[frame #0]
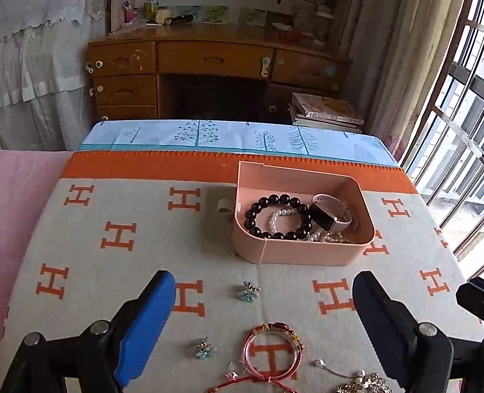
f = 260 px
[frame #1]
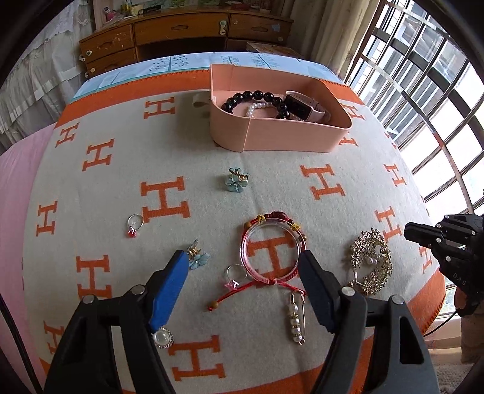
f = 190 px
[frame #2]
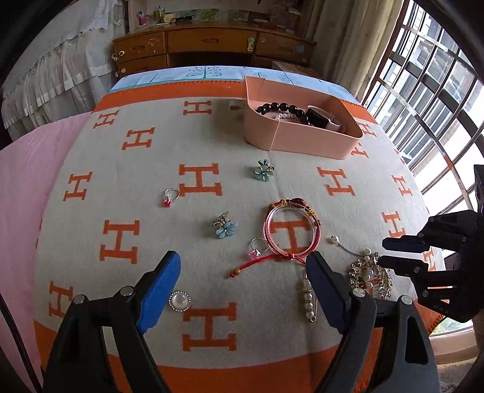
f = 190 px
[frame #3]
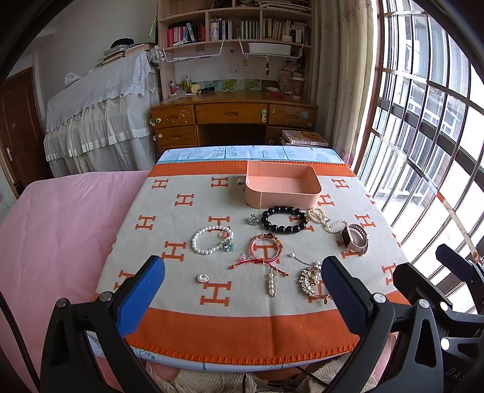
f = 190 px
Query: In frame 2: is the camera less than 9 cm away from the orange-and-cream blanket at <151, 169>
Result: No.
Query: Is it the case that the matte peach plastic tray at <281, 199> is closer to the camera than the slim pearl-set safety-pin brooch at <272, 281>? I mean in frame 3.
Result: No.
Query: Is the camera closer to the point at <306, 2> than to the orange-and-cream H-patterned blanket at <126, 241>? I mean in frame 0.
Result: No.
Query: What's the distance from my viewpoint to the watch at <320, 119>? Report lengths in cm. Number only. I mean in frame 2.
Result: 24.4
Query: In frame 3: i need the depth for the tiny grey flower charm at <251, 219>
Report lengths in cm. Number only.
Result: 37.6
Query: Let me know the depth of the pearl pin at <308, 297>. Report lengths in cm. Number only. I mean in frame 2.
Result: 14.4
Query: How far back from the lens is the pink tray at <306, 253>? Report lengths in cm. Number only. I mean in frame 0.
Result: 29.2
